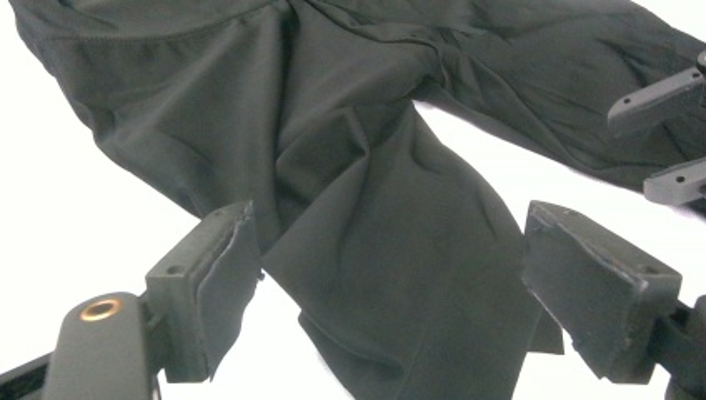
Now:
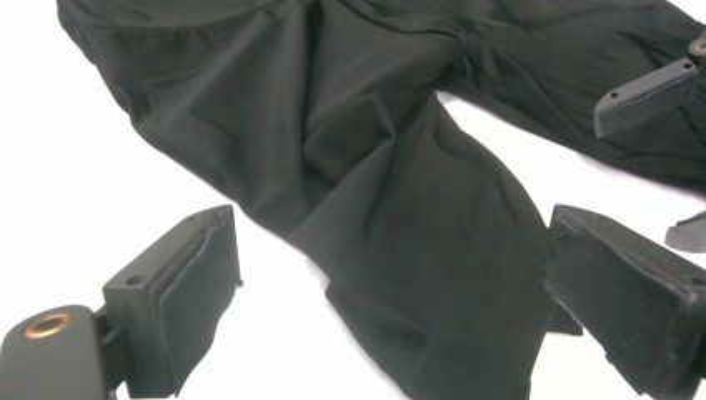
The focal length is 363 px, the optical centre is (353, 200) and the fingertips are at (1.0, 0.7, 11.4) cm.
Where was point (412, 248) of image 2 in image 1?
[389, 268]
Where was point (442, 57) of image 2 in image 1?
[419, 68]
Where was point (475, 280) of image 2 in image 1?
[453, 300]
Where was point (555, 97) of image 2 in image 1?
[534, 106]
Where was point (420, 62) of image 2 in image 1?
[396, 73]
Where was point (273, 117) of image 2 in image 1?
[245, 132]
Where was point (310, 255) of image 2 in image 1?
[281, 281]
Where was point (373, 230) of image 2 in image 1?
[347, 251]
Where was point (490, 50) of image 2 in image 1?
[468, 60]
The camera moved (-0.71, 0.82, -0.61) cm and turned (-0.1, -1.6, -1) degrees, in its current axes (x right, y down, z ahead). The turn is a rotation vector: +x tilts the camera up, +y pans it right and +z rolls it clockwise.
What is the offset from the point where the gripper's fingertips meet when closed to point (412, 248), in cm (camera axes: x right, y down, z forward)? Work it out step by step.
Same point in image 1: (389, 268)
Lens distortion: small
Corrected for the turn = (389, 268) rotated by (0.1, 1.6, 1) degrees = (398, 268)
Parallax in y = 268 - 248 = 20 px
Pixels from centre = 268 - 200 = 68 px
Depth = (focal length * move down - pixels from centre * move ahead) / parallax = (363 * 0.82 - 68 * (-0.61)) / 20 = (297.66 - (-41.48)) / 20 = 339.14 / 20 = 17.0 cm
Right of the camera = (x - centre x) * depth / focal length = (412 - 353) * 17.0 / 363 = 2.8 cm
Down from the camera = (y - centre y) * depth / focal length = (248 - 200) * 17.0 / 363 = 2.2 cm
From the fingertips = (right, down, depth) - fingertips = (2.8, 2.2, 17.0) - (1.0, 0.7, 11.4) = (1.8, 1.5, 5.6) cm
Between the fingers? no
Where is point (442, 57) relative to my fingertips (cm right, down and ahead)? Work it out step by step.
Same point in image 1: (419, 68)
Lens distortion: small
Corrected for the turn = (419, 68) rotated by (0.1, 1.6, 1) degrees = (432, 68)
Parallax in y = 68 - 57 = 11 px
Pixels from centre = 68 - 200 = -132 px
Depth = (focal length * move down - pixels from centre * move ahead) / parallax = (363 * 0.82 - (-132) * (-0.61)) / 11 = (297.66 - 80.52) / 11 = 217.14 / 11 = 19.7 cm
Right of the camera = (x - centre x) * depth / focal length = (442 - 353) * 19.7 / 363 = 4.8 cm
Down from the camera = (y - centre y) * depth / focal length = (57 - 200) * 19.7 / 363 = -7.8 cm
From the fingertips = (right, down, depth) - fingertips = (4.8, -7.8, 19.7) - (1.0, 0.7, 11.4) = (3.8, -8.5, 8.3) cm
Between the fingers? no
